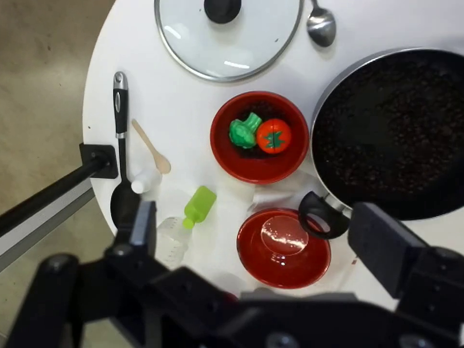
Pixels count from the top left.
estimated width of the orange bowl: 0.166 metres
spatial distance the green broccoli seen at (243,132) to the red tomato seen at (273,135): 0.052 metres
